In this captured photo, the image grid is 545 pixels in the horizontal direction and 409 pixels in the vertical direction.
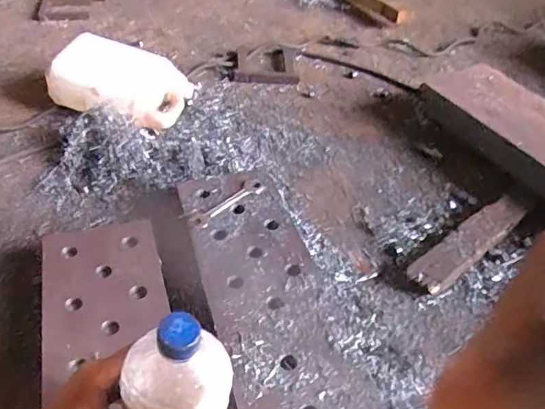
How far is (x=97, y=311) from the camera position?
749 millimetres

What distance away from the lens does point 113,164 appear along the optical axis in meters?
1.063

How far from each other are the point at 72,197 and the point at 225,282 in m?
0.437

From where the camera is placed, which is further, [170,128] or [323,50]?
[323,50]

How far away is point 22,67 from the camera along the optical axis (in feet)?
4.616

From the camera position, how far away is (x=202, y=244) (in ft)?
2.817

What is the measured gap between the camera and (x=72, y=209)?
1019 mm

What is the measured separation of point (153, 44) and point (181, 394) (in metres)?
1.304

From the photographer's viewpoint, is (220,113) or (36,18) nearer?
(220,113)

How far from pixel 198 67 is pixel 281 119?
0.982ft

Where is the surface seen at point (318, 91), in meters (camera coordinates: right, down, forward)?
(0.119, -0.298, 1.406)

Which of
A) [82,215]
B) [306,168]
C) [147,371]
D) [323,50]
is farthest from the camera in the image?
[323,50]

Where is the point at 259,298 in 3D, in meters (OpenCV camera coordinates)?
(-0.021, 0.146, 0.782)

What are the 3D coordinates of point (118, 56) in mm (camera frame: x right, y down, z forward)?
(-374, -357, 1241)

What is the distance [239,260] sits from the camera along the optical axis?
0.842 m

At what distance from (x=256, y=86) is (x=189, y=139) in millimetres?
317

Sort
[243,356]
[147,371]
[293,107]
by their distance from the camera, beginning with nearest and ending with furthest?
[147,371], [243,356], [293,107]

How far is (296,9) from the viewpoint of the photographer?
172.8 centimetres

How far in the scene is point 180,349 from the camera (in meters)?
0.347

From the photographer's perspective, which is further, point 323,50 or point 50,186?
point 323,50

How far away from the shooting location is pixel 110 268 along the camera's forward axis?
31.59 inches

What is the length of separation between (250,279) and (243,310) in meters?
0.058

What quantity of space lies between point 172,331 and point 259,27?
1428 mm
